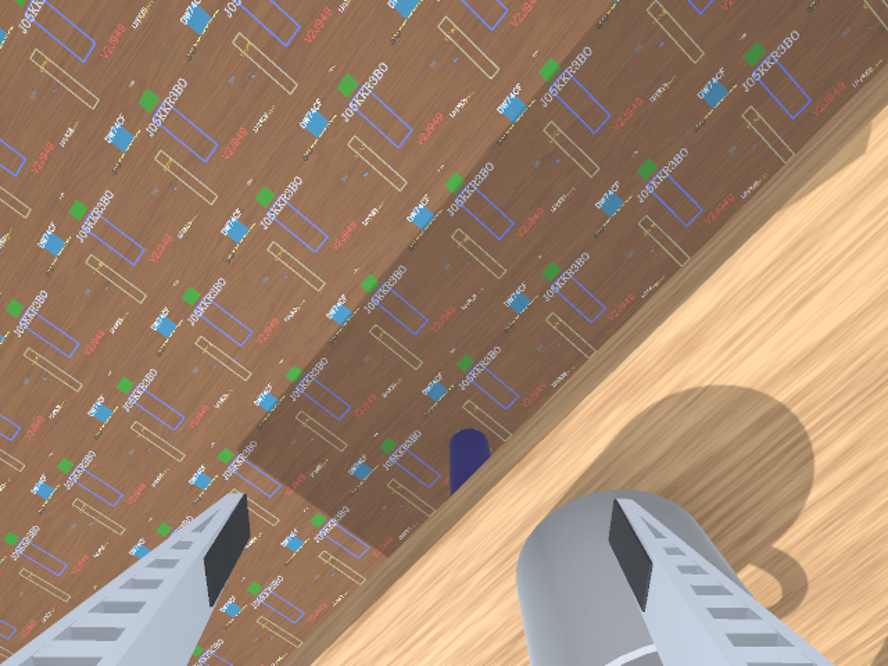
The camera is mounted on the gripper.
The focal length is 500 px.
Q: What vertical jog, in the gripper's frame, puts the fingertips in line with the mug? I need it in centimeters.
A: Should be 5.0 centimetres down.
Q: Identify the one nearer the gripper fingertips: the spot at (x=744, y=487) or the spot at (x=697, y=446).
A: The spot at (x=697, y=446) sits closer.
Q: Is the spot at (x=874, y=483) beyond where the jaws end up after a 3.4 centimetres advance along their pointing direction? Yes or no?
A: Yes.
